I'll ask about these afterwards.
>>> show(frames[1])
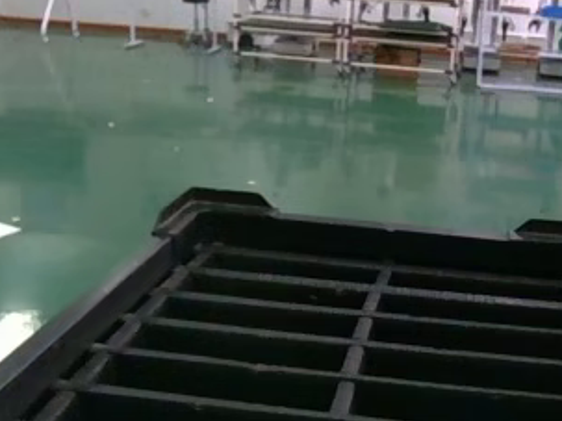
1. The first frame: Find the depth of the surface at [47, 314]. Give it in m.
2.36
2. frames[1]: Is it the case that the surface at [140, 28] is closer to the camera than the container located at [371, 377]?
no
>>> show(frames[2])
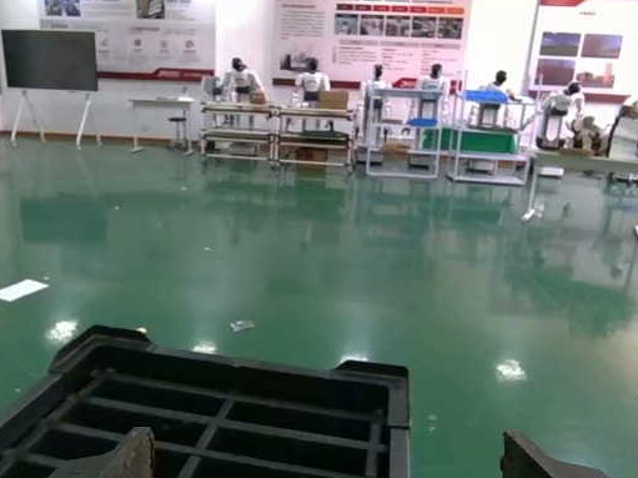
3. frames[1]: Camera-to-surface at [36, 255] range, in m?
2.81
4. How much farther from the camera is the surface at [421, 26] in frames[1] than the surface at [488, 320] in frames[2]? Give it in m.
4.14
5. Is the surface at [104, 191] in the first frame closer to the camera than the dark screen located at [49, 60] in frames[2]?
yes
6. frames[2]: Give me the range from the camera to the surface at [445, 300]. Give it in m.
2.95
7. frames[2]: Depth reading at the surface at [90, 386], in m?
0.49
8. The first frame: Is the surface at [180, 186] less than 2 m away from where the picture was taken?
no
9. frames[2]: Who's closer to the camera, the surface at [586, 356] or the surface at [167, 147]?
surface at [586, 356]
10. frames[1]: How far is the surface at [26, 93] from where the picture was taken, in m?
5.66
